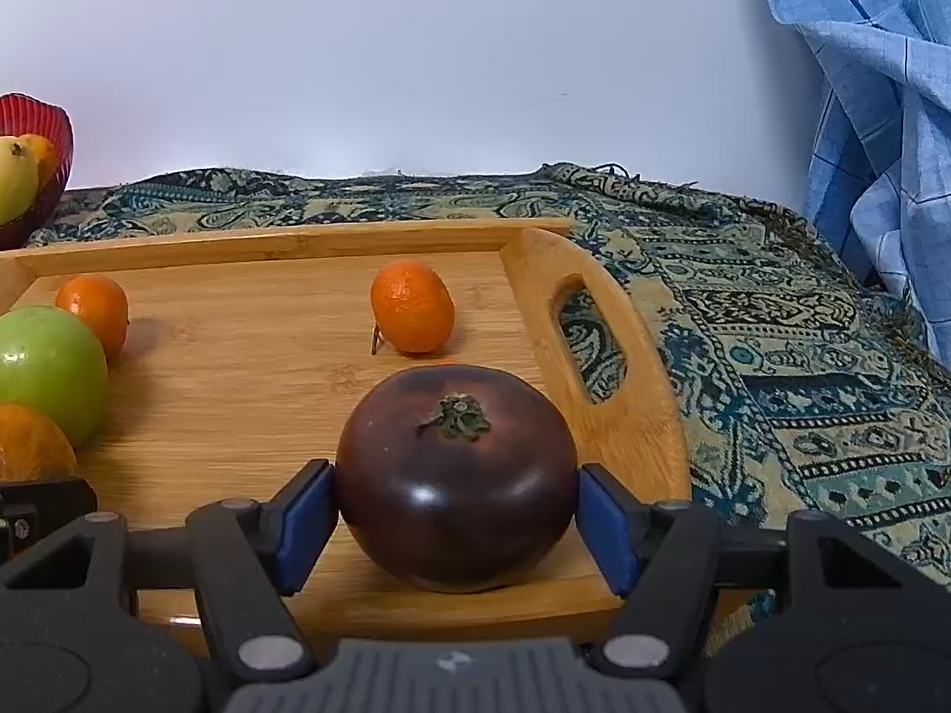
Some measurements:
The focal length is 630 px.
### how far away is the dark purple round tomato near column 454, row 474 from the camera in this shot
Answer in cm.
Approximately 12.8 cm

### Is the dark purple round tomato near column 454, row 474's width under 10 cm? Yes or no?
Yes

